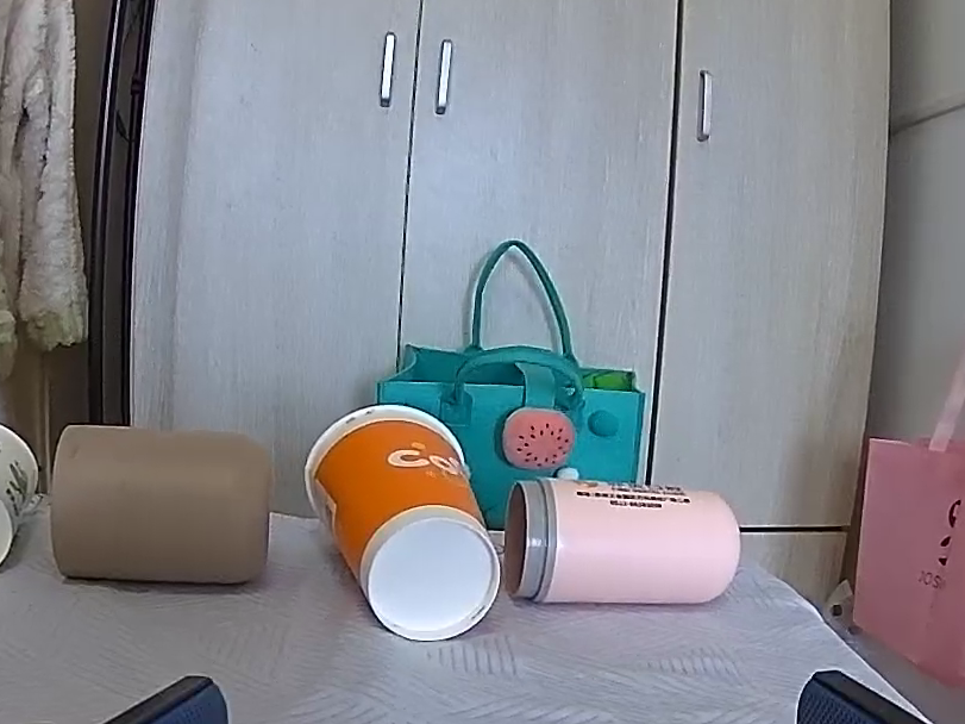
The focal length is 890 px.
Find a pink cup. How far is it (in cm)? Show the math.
Position in the image: (581, 542)
Endpoints: (620, 603), (623, 485)
Size in pixels = √((623 - 620)² + (603 - 485)²) = 118 px
Actual size ≈ 5.7 cm
Depth = focal length · actual size / size in pixels = 890 · 5.7 / 118 = 43.0 cm
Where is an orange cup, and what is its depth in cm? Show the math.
Position in the image: (389, 487)
Endpoints: (344, 558), (469, 487)
Size in pixels = √((469 - 344)² + (558 - 487)²) = 144 px
Actual size ≈ 6.6 cm
Depth = focal length · actual size / size in pixels = 890 · 6.6 / 144 = 40.8 cm
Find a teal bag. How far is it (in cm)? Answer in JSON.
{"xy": [501, 401], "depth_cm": 94.5}
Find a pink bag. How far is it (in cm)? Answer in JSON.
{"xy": [951, 563], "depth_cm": 91.6}
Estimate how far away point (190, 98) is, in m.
0.993
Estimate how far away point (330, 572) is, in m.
0.447
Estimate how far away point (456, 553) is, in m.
0.374
